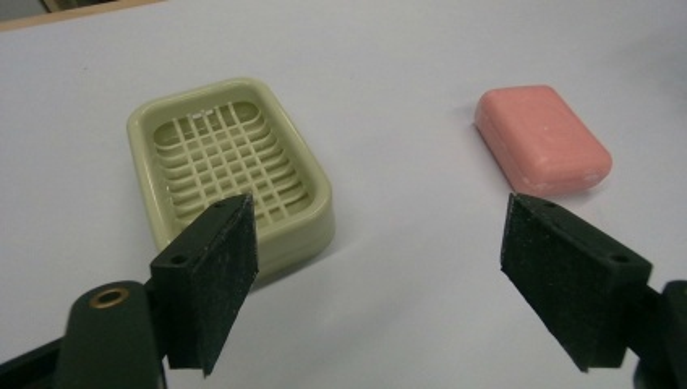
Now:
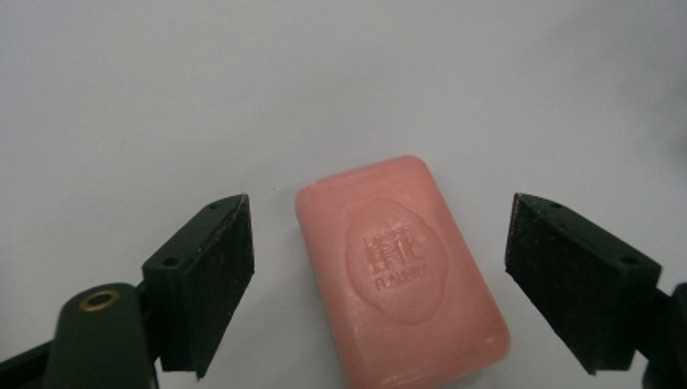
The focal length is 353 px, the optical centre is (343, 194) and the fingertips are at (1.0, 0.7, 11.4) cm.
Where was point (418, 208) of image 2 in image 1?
[556, 106]
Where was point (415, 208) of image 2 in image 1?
[554, 106]
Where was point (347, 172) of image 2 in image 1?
[512, 88]
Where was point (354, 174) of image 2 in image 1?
[516, 89]
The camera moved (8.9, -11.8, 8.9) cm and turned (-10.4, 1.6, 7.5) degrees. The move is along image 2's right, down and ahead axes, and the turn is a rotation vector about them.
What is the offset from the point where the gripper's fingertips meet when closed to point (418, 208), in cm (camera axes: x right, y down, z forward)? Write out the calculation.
Match in image 1: (556, 106)
Lens distortion: small
Corrected for the turn = (556, 106) rotated by (10.4, -1.6, -7.5) degrees = (539, 7)
Disparity in y = 7 − 208 = -201 px
Pixels from centre = 7 − 194 = -187 px
Depth = (focal length × move down − pixels from centre × move ahead) / disparity = (353 × (-11.8) − (-187) × 8.9) / (-201) = (-4165.4 − (-1664.3)) / (-201) = -2501.1 / (-201) = 12.4 cm
Right of the camera = (x − centre x) × depth / focal length = (418 − 343) × 12.4 / 353 = 2.6 cm
Down from the camera = (y − centre y) × depth / focal length = (208 − 194) × 12.4 / 353 = 0.5 cm
From the fingertips = (right, down, depth) − fingertips = (2.6, 0.5, 12.4) − (1.0, 0.7, 11.4) = (1.6, -0.2, 1.0) cm
Between the fingers? maybe
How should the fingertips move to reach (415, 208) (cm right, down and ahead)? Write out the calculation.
Match in image 1: (554, 106)
Lens distortion: small
Corrected for the turn = (554, 106) rotated by (10.4, -1.6, -7.5) degrees = (537, 8)
Disparity in y = 8 − 208 = -200 px
Pixels from centre = 8 − 194 = -186 px
Depth = (focal length × move down − pixels from centre × move ahead) / disparity = (353 × (-11.8) − (-186) × 8.9) / (-200) = (-4165.4 − (-1655.4)) / (-200) = -2510 / (-200) = 12.6 cm
Right of the camera = (x − centre x) × depth / focal length = (415 − 343) × 12.6 / 353 = 2.6 cm
Down from the camera = (y − centre y) × depth / focal length = (208 − 194) × 12.6 / 353 = 0.5 cm
From the fingertips = (right, down, depth) − fingertips = (2.6, 0.5, 12.6) − (1.0, 0.7, 11.4) = (1.6, -0.2, 1.2) cm
Between the fingers? maybe
